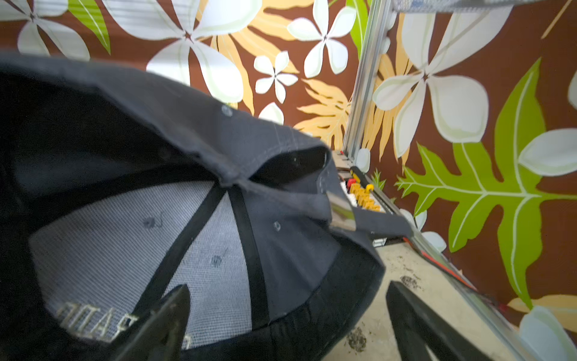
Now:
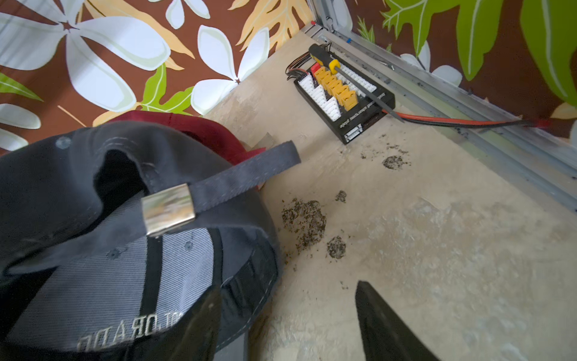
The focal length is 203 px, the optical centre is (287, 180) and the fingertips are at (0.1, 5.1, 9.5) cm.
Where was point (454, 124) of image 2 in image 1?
[451, 276]
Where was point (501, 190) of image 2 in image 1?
[495, 344]
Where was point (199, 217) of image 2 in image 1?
[352, 232]
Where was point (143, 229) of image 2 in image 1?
[329, 215]
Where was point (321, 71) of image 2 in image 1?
[356, 185]
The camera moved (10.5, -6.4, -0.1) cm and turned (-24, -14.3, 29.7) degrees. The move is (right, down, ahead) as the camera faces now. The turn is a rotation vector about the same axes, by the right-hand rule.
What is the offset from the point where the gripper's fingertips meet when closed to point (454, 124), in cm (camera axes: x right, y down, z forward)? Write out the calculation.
In image 1: (451, 276)
Lens distortion: small
Without the rotation = (451, 276) rotated by (24, 14.3, -29.7) degrees = (565, 70)
Parallax in x = 565 - 454 = 111 px
Pixels from centre = 565 - 287 = 278 px
Depth = (focal length * move right - pixels from centre * move ahead) / parallax = (203 * 10.5 - 278 * (-0.1)) / 111 = (2131.5 - (-27.8)) / 111 = 2159.3 / 111 = 19.5 cm
Right of the camera ~ 16.2 cm
Down from the camera ~ -4.9 cm
From the fingertips = (right, down, depth) - fingertips = (16.2, -4.9, 19.5) - (0.1, 5.1, 9.5) = (16.1, -10.0, 10.0) cm
Between the fingers? no
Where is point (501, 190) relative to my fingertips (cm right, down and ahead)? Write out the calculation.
In image 1: (495, 344)
Lens distortion: small
Without the rotation = (495, 344) rotated by (24, 14.3, -29.7) degrees = (643, 118)
Parallax in x = 643 - 501 = 142 px
Pixels from centre = 643 - 287 = 356 px
Depth = (focal length * move right - pixels from centre * move ahead) / parallax = (203 * 10.5 - 356 * (-0.1)) / 142 = (2131.5 - (-35.6)) / 142 = 2167.1 / 142 = 15.3 cm
Right of the camera ~ 16.3 cm
Down from the camera ~ 0.8 cm
From the fingertips = (right, down, depth) - fingertips = (16.3, 0.8, 15.3) - (0.1, 5.1, 9.5) = (16.2, -4.3, 5.8) cm
Between the fingers? no
